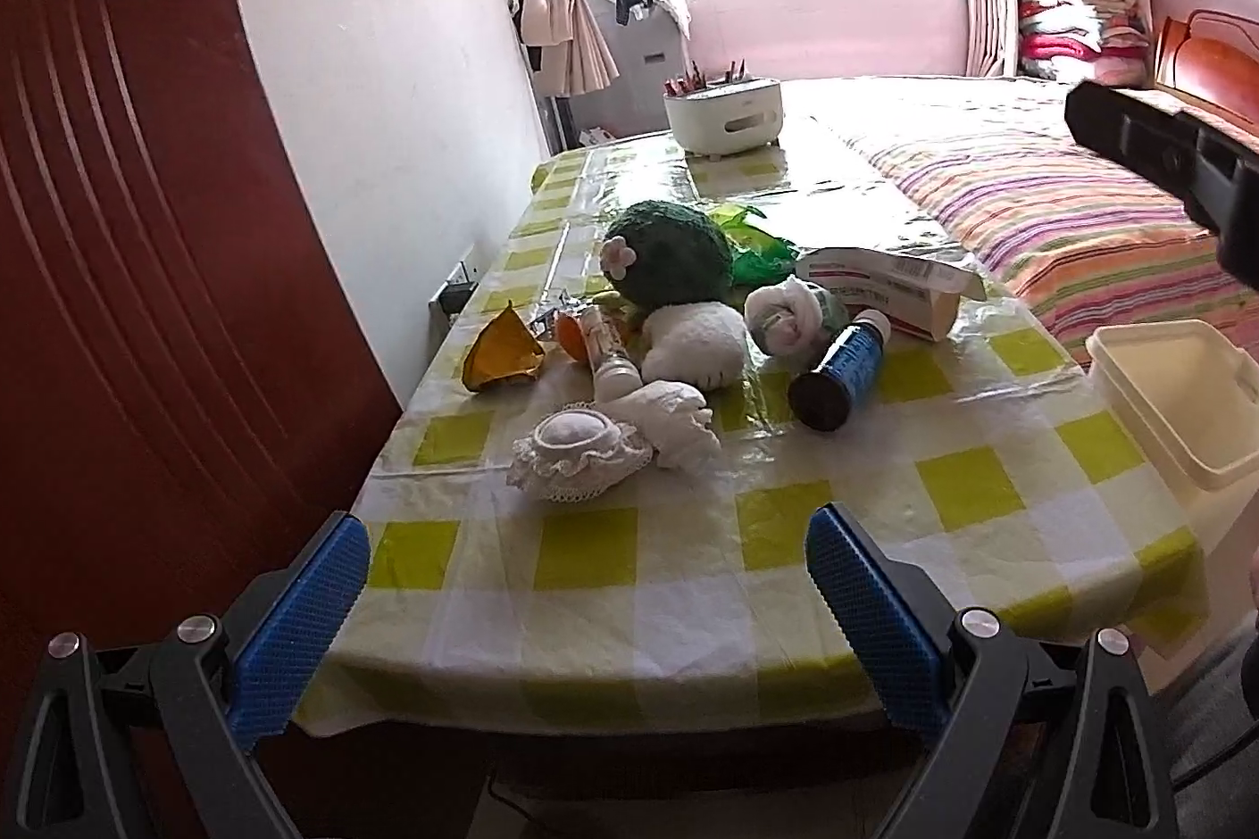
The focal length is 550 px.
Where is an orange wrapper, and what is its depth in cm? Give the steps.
Position in the image: (503, 357)
Opposite edges: (461, 384), (531, 333)
Size in pixels = √((531 − 461)² + (384 − 333)²) = 87 px
Actual size ≈ 7.1 cm
Distance = focal length × actual size ÷ size in pixels = 550 × 7.1 ÷ 87 = 44.9 cm
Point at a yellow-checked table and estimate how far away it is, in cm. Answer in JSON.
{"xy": [766, 535], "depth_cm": 26.7}
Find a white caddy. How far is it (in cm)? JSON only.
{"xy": [721, 116], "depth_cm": 83.1}
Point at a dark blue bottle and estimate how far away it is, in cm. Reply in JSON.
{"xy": [842, 366], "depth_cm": 30.2}
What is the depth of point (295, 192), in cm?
37.4
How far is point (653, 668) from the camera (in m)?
0.220
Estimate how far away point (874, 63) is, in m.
2.341
